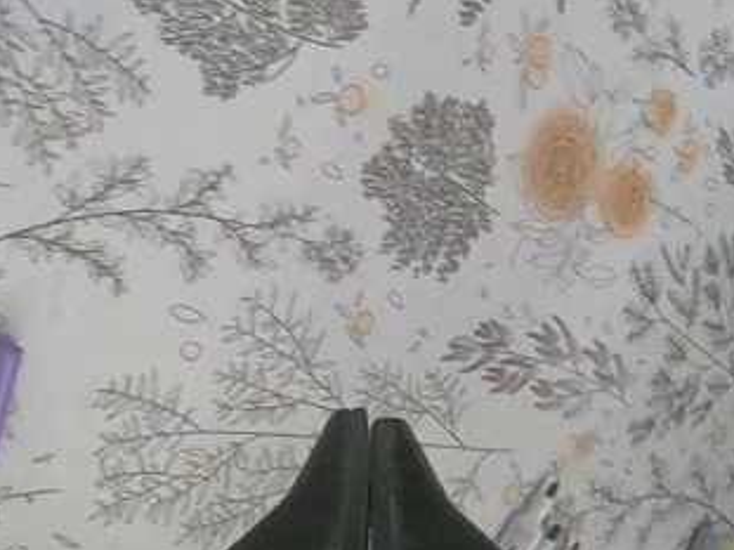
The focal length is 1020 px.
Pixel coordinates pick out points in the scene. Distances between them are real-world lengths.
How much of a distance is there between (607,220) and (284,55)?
6.25 inches

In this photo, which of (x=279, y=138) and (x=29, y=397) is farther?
(x=279, y=138)

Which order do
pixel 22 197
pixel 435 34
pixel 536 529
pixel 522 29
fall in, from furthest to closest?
pixel 536 529 > pixel 522 29 > pixel 435 34 > pixel 22 197

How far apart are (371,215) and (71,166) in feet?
0.327

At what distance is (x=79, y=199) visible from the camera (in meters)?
0.271

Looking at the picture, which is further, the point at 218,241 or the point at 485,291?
the point at 485,291

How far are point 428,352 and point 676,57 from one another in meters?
0.159

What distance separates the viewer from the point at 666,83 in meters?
0.401

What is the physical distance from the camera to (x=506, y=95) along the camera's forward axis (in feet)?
1.158

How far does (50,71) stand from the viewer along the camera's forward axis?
10.25 inches

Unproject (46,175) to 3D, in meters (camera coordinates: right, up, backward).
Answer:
(-0.083, 0.025, -0.265)

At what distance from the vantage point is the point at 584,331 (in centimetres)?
40.0

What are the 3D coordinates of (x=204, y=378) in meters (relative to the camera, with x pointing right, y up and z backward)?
(-0.048, -0.031, -0.303)

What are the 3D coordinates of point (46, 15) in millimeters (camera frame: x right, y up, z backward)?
(-80, 65, -257)

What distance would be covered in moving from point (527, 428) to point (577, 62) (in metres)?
0.139

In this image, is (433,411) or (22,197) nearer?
(22,197)

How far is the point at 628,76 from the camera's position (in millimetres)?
388

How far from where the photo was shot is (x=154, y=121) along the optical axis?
0.279 metres

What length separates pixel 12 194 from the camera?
0.855ft

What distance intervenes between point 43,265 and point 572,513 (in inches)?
9.76

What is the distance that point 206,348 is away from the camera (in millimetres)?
301

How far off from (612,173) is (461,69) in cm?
8.8

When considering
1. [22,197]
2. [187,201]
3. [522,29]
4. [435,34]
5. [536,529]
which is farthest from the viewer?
[536,529]
